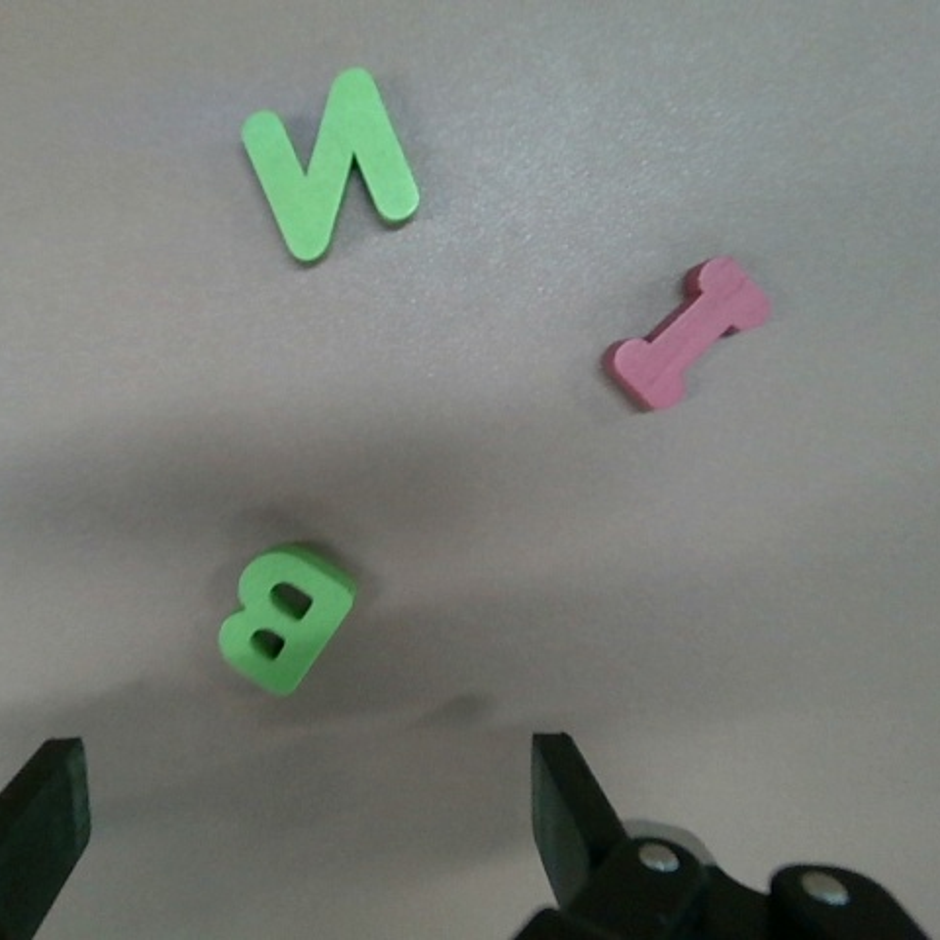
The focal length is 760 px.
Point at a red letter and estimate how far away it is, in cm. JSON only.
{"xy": [686, 331], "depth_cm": 15.6}
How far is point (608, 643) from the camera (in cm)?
17.6
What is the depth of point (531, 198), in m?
0.161
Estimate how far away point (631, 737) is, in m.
0.180
